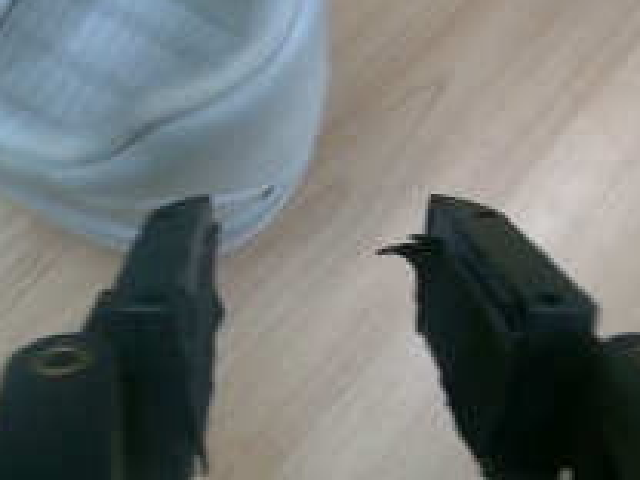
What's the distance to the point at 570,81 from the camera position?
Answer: 23.3cm.
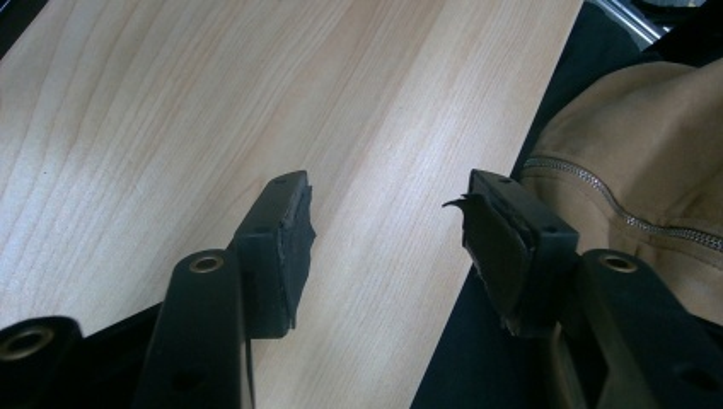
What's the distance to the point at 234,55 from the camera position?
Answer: 18.8cm.
